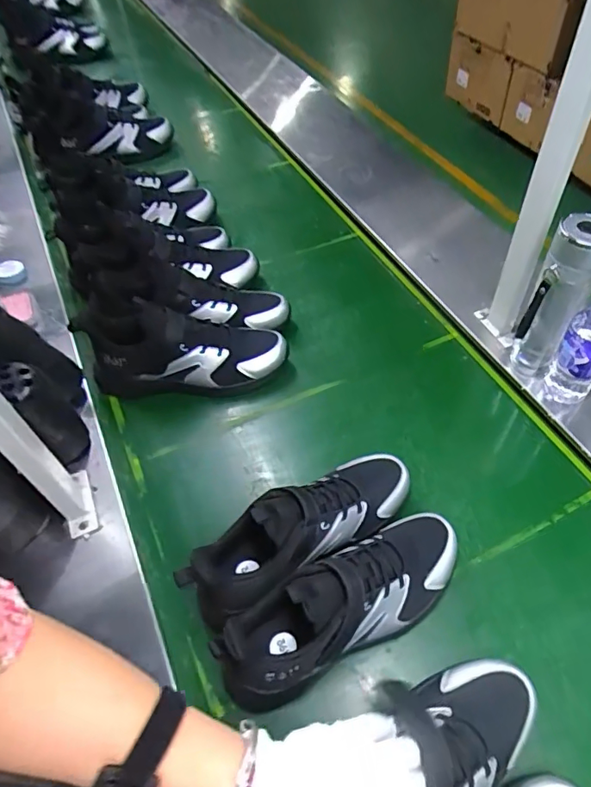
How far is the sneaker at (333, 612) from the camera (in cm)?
53.1
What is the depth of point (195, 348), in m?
0.668
